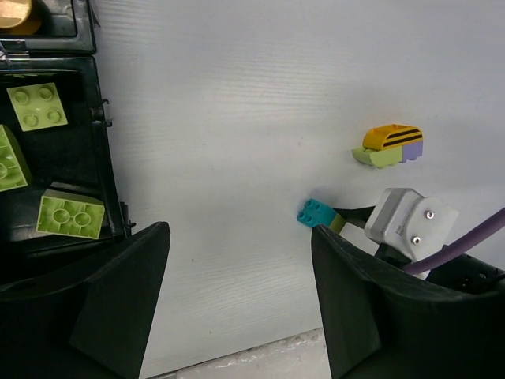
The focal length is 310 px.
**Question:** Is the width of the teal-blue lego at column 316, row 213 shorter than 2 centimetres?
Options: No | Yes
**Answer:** No

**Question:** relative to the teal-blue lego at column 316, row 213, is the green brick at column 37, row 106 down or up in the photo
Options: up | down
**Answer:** up

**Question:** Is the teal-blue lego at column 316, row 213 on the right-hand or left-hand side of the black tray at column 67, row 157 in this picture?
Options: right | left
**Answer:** right

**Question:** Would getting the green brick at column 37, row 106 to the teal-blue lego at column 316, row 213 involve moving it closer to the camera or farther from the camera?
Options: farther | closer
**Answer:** farther

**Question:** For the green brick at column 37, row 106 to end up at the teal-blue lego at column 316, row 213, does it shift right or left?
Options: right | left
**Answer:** right

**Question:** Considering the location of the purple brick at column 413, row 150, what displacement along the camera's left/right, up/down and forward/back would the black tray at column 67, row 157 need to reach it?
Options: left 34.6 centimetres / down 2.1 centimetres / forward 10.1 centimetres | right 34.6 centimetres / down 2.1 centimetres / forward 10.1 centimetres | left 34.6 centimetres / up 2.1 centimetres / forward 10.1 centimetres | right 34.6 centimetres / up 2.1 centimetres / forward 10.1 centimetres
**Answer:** right 34.6 centimetres / up 2.1 centimetres / forward 10.1 centimetres

